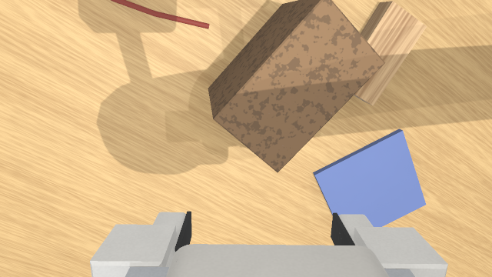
<question>Shift the hand to face the block at pixel [390, 44]: how much over and up or down?
[A] 0.100 m right / 0.078 m up
[B] 0.100 m left / 0.078 m down
[C] 0.100 m right / 0.078 m down
[D] 0.100 m left / 0.078 m up</question>
<answer>A</answer>
<question>quick check: the tile at pixel [373, 181] left or right of the tool tip
[A] left
[B] right</question>
<answer>B</answer>
<question>How far left/right must the TCP travel to sit in line with the box at pixel [292, 79]?</question>
<answer>0.017 m right</answer>
